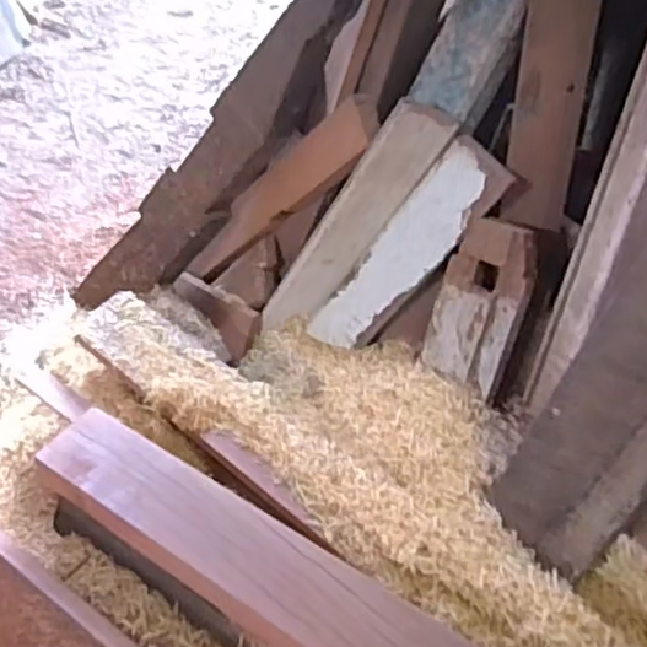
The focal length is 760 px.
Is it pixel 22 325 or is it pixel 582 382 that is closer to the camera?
pixel 582 382

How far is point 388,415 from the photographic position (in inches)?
48.39

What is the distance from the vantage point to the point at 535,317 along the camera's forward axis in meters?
1.269

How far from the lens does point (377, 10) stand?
1247 mm

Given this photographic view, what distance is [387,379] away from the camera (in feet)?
4.246

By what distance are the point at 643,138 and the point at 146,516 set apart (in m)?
0.800

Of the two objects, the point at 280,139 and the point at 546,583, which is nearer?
the point at 546,583

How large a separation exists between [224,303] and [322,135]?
0.405 metres

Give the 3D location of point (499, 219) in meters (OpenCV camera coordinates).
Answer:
(0.262, -0.160, 1.236)

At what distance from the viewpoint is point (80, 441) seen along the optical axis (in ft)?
3.541

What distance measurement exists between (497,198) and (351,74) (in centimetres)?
34.2

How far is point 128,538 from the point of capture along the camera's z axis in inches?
40.20

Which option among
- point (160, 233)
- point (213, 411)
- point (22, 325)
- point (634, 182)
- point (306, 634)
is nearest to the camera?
point (306, 634)

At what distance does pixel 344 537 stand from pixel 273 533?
13.8 cm

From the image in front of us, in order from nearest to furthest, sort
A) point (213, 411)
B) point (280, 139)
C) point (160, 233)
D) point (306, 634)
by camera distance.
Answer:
point (306, 634), point (213, 411), point (280, 139), point (160, 233)

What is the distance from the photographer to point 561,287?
121.5 cm

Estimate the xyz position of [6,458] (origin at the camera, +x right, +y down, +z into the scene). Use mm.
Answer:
(-604, 257, 1376)

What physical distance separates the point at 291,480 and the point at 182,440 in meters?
0.234

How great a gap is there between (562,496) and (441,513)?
0.524 feet

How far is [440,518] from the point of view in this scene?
3.497 feet

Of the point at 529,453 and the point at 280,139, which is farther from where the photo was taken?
the point at 280,139

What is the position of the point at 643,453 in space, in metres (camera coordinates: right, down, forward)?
(0.358, 0.150, 0.932)

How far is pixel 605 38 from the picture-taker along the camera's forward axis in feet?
4.358
